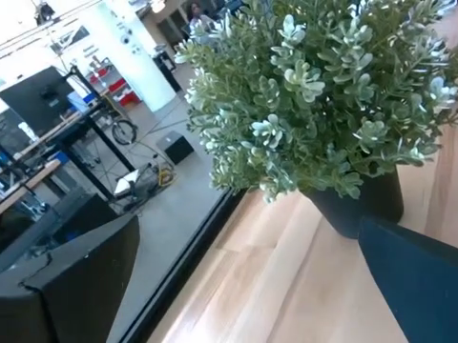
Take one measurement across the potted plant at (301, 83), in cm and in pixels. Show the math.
Real size ~ 16.6 cm
Edge pixels: (189, 41), (439, 135)
Apparent size = sqrt((439 - 189)**2 + (135 - 41)**2) = 267 px
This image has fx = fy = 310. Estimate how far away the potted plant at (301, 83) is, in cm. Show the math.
Depth = focal length * real size / apparent size = 310 * 16.6 / 267 = 19.3 cm
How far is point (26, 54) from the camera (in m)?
3.723
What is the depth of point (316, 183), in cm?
18.8
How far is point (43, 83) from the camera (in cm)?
340.2
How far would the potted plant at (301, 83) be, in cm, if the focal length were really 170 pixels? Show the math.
Depth = focal length * real size / apparent size = 170 * 16.6 / 267 = 10.6 cm
